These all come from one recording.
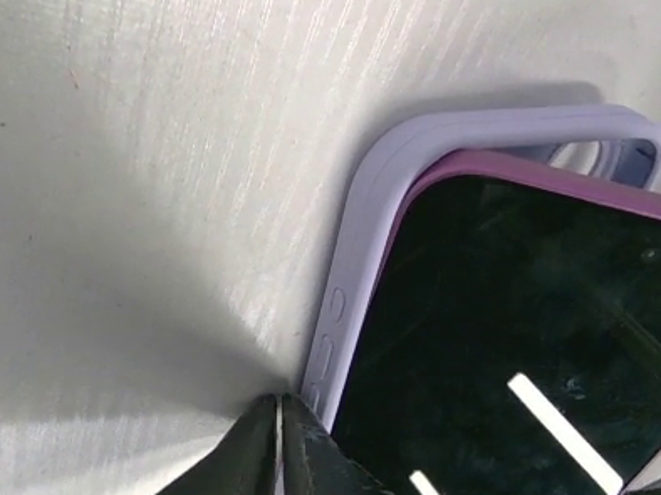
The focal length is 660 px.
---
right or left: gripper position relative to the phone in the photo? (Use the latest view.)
left
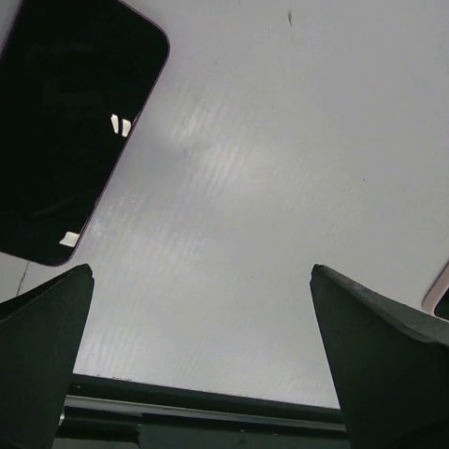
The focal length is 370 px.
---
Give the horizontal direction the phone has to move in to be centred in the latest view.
right
